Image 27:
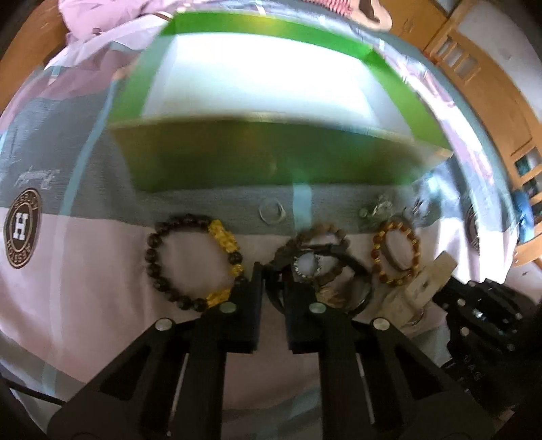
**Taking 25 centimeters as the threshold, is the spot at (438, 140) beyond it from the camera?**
No

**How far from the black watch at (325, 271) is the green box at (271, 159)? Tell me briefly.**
I get 8.5 centimeters.

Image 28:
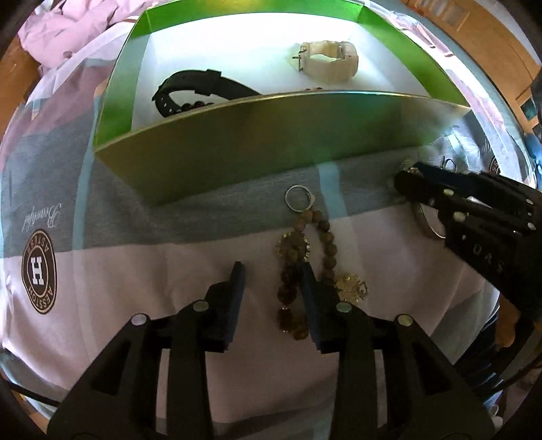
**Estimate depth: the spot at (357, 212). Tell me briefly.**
13.9 centimeters.

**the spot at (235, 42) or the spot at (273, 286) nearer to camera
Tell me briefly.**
The spot at (273, 286) is nearer.

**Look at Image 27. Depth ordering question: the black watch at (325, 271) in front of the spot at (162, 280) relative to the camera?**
No

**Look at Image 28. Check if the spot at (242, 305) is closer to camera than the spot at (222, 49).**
Yes

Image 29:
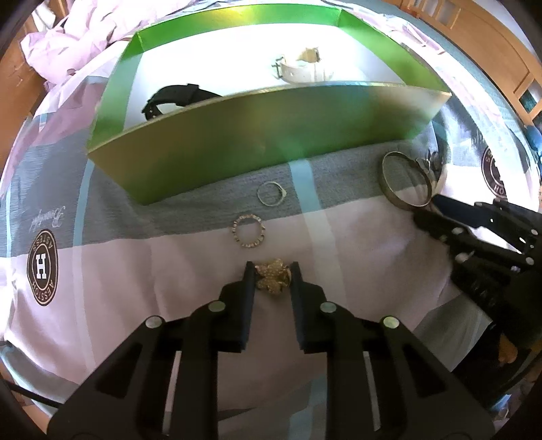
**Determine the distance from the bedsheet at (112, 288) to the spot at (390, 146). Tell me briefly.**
About 26.5 centimeters.

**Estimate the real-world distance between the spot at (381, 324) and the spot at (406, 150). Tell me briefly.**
Straight line: 17.5 centimeters.

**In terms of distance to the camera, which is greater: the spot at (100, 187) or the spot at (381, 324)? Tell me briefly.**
The spot at (100, 187), I'd say.

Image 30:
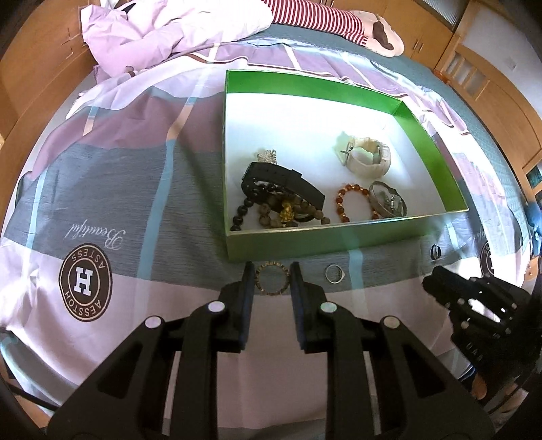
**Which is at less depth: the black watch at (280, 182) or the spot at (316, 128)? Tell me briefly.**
The black watch at (280, 182) is in front.

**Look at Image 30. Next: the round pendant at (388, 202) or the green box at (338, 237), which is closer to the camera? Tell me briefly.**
That's the green box.

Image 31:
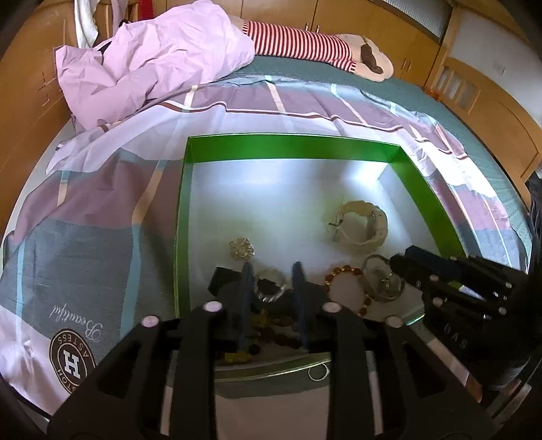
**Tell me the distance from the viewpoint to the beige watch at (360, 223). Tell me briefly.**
24.1 centimeters.

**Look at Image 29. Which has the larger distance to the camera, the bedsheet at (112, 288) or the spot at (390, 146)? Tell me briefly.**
The spot at (390, 146) lies farther out.

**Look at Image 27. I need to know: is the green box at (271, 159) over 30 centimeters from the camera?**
No

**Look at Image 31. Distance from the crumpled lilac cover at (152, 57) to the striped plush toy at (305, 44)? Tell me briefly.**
About 67.1 centimeters.

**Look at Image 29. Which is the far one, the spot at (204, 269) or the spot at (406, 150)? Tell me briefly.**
The spot at (406, 150), by depth.

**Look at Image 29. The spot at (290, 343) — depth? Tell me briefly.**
I'd estimate 11.3 centimeters.

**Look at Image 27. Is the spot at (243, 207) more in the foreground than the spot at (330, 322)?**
No

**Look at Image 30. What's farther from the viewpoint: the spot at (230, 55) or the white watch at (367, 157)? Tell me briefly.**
It would be the spot at (230, 55).

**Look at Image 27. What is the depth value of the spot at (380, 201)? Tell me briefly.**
18.1 centimeters.

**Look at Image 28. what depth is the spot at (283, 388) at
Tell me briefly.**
Close to 10.2 centimeters.

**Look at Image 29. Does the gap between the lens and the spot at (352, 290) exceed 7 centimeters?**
Yes

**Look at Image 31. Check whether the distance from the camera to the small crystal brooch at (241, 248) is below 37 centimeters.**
Yes

